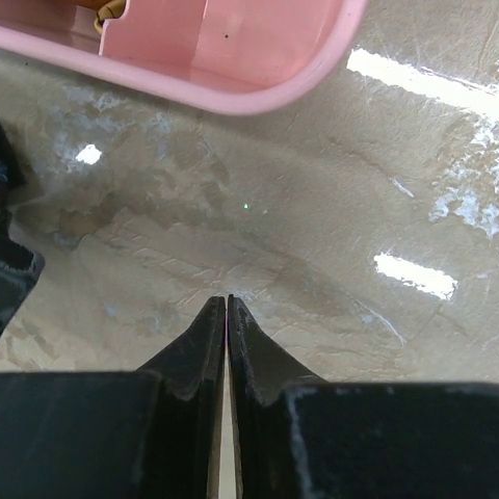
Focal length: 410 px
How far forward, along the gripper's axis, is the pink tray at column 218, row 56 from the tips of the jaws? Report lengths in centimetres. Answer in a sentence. The remaining forward travel before the fingers are even with the pink tray at column 218, row 56 is 9.7 cm.
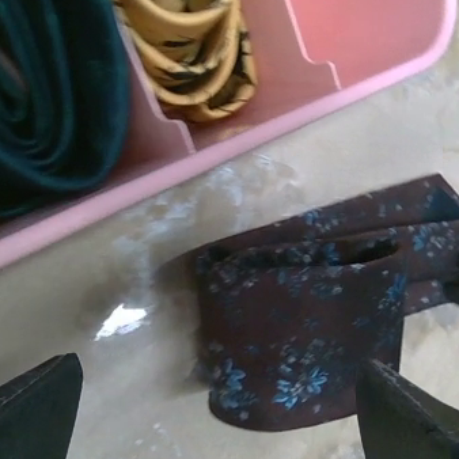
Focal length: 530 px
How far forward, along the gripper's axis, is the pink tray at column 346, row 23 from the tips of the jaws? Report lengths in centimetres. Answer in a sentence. The remaining forward travel before the fingers are even with the pink tray at column 346, row 23 is 15.0 cm.
